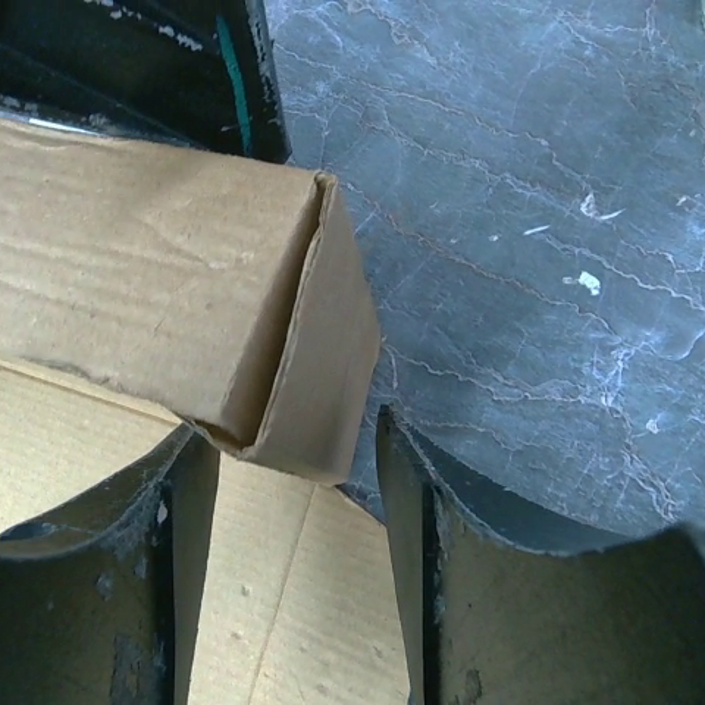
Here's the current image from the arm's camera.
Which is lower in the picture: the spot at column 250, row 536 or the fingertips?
The spot at column 250, row 536.
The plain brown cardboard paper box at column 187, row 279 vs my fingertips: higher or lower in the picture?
Higher.
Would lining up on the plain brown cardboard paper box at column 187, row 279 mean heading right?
Nope.
